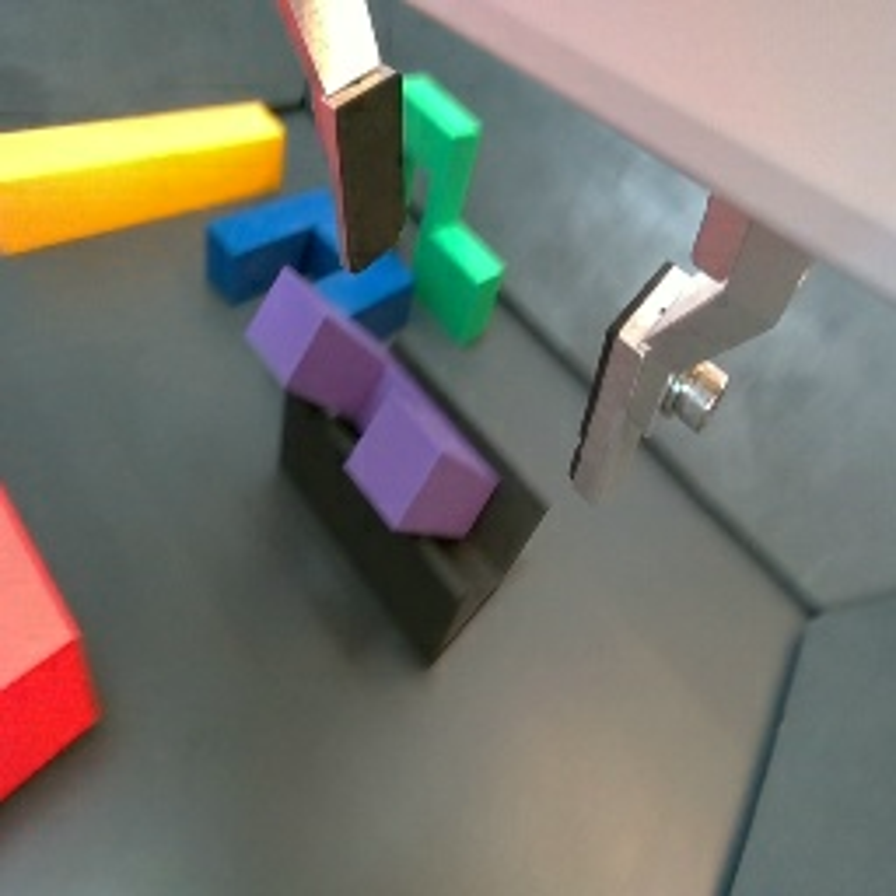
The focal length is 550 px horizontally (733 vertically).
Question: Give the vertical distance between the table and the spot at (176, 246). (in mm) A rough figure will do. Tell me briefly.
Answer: The spot at (176, 246) is 0 mm above the table.

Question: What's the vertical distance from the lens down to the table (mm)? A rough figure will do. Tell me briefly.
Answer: The lens's height over the table is 234 mm.

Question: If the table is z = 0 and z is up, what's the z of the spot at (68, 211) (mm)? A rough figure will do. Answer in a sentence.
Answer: Relative to the table, the height of the spot at (68, 211) is 16 mm.

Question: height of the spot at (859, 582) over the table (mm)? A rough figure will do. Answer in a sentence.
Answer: Measured up from the table, the spot at (859, 582) is at 25 mm.

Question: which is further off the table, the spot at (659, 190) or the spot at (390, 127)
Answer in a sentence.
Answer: Of the spot at (659, 190) and the spot at (390, 127), the spot at (390, 127) is higher.

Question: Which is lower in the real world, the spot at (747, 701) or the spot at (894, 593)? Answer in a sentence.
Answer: Of the spot at (747, 701) and the spot at (894, 593), the spot at (747, 701) is lower.

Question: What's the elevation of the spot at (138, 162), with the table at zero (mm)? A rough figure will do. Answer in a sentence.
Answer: Relative to the table, the height of the spot at (138, 162) is 34 mm.

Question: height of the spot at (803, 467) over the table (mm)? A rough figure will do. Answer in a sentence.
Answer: Relative to the table, the height of the spot at (803, 467) is 44 mm.

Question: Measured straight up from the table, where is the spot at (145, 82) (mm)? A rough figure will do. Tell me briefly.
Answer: The spot at (145, 82) is 26 mm above the table.

